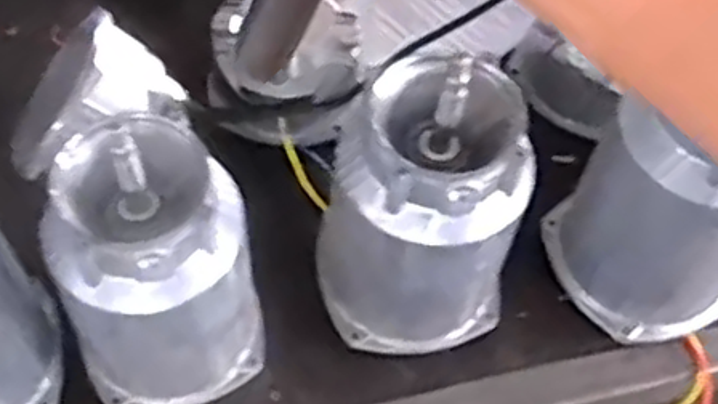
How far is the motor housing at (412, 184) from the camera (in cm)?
61.7
